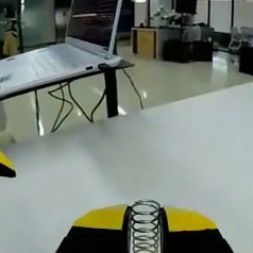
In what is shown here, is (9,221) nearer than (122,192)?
Yes

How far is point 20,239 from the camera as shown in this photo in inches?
9.13

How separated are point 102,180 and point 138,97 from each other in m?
2.722

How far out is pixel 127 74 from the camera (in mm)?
3864

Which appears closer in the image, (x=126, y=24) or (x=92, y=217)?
(x=92, y=217)

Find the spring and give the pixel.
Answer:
(145, 234)

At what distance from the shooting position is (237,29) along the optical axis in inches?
188.46

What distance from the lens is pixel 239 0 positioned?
4566mm

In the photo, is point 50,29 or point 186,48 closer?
point 186,48

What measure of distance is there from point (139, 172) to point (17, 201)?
19.5 cm

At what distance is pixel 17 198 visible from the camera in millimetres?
297

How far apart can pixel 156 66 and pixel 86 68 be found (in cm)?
448.3

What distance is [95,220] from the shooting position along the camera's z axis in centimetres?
9.2

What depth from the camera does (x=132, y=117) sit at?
53.9 cm

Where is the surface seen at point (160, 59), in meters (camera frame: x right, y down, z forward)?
(0.768, -1.558, 5.004)

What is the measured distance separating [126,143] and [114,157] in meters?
0.053

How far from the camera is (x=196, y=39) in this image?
492.2 centimetres

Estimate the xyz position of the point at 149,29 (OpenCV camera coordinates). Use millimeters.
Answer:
(520, -2280, 4925)
